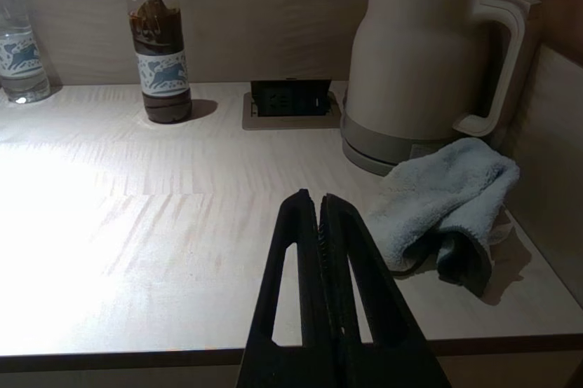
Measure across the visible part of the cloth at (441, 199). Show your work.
Physical size ≈ 11.7 cm
Edges: (424, 260), (459, 139)
Size in the image = √((459 − 424)² + (260 − 139)²) = 126 px
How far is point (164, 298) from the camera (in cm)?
36.5
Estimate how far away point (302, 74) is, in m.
0.728
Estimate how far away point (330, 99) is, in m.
0.665
